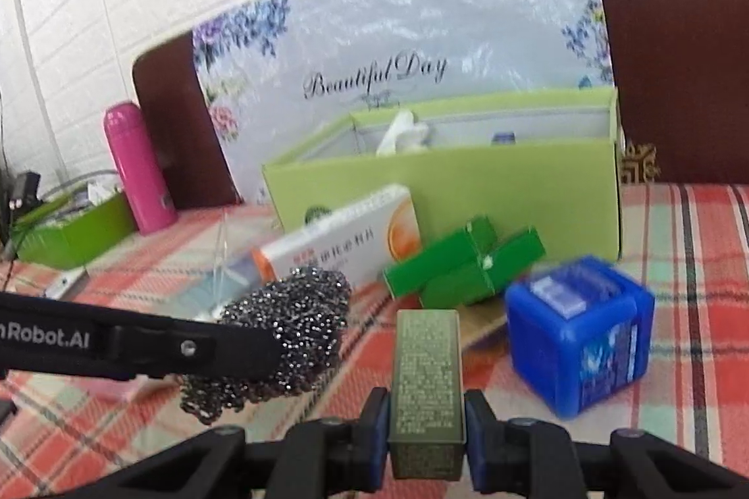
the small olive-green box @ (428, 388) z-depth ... 13.0 centimeters
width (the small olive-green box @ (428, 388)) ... 1.9 centimeters
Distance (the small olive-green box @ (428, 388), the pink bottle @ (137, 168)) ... 65.2 centimeters
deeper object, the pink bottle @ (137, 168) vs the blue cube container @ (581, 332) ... the pink bottle
